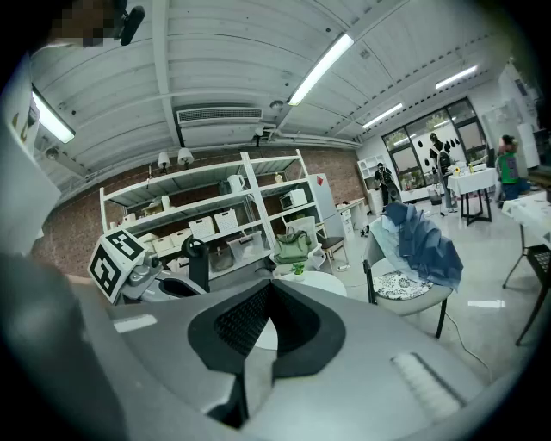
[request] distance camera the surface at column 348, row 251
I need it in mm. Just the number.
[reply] 2022
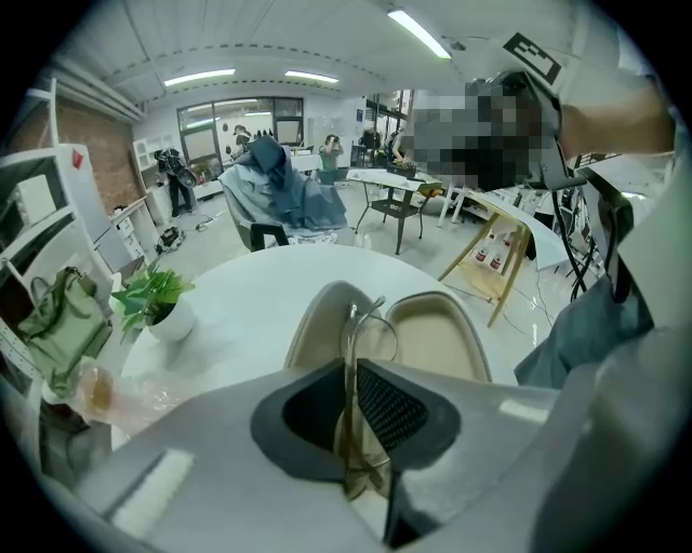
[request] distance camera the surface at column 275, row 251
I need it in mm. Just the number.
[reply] 274
